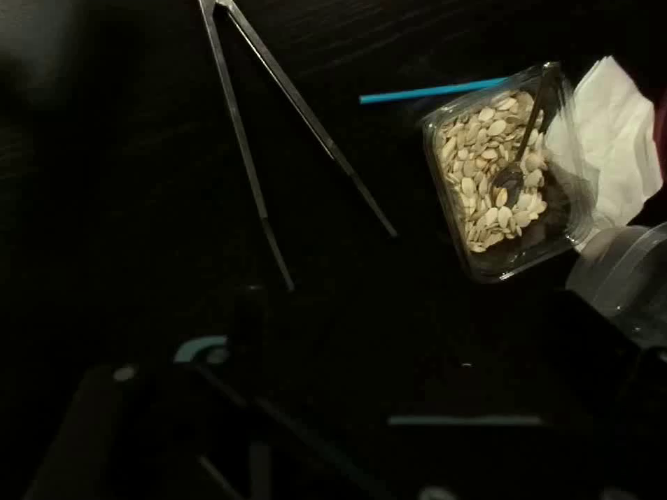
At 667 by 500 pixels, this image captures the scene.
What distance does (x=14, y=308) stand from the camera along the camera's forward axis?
482mm

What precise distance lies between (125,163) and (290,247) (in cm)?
17.6

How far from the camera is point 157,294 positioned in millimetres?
510

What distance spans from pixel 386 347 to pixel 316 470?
1.712ft

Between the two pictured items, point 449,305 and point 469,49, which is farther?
point 449,305

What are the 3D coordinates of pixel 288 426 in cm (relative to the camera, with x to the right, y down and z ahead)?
(-0.8, 3.0, 8.5)

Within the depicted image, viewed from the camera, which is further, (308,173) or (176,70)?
(308,173)

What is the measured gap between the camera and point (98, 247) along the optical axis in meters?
0.48

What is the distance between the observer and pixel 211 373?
0.11 m

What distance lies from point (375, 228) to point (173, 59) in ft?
0.83

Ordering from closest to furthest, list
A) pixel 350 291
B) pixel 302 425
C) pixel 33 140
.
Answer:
pixel 302 425 < pixel 33 140 < pixel 350 291

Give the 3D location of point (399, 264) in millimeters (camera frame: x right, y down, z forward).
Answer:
(70, 16, 559)

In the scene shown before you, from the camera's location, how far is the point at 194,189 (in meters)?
0.48

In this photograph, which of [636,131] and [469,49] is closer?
[469,49]

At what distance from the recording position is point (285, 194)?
504mm

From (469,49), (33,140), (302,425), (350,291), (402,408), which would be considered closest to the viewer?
(302,425)

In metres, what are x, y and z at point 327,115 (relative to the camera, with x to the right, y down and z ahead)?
(-0.006, -0.128, 0.487)

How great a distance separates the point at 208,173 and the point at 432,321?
300mm

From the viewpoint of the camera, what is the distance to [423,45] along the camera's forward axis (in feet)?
1.59

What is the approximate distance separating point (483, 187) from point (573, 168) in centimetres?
10.3

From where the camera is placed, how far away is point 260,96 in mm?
467

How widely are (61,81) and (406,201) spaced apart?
1.109 feet

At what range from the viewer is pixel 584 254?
590 millimetres
